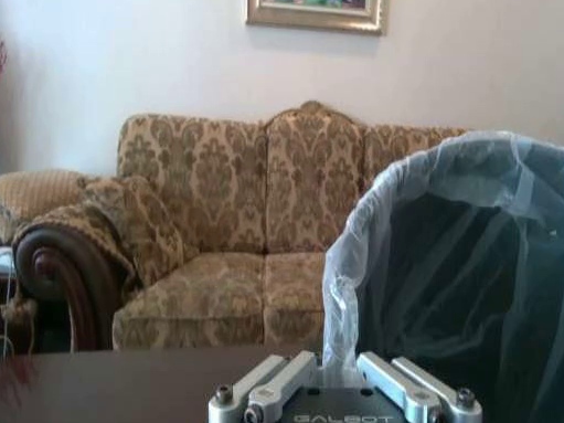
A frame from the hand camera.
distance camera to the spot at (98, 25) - 2.12 m
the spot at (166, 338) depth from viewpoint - 1.32 m
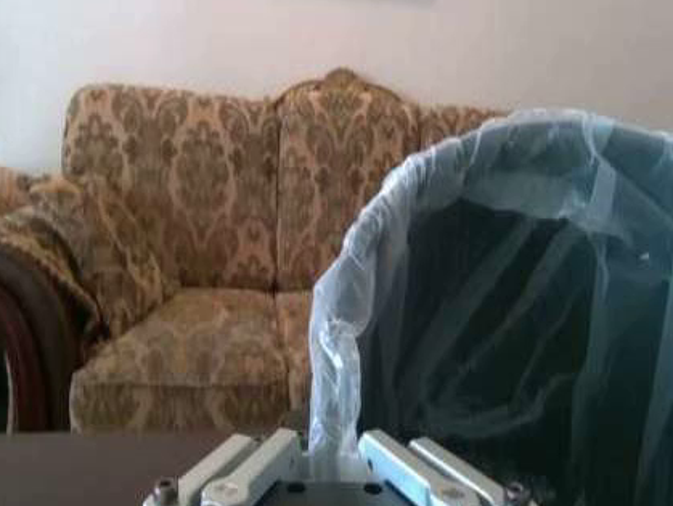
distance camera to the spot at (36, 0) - 1.93 m
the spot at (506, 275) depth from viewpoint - 0.32 m
